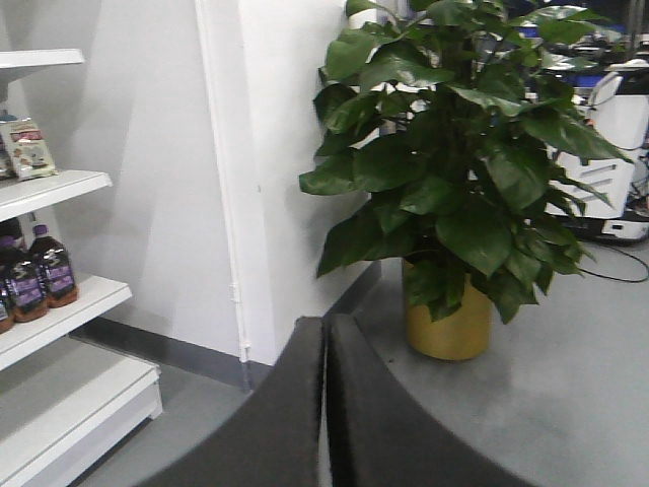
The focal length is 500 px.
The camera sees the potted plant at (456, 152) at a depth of 144.2 centimetres.
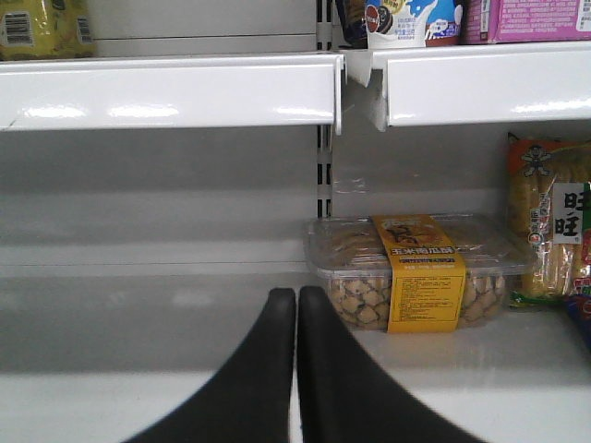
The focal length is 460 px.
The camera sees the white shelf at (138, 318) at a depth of 54.7 centimetres.
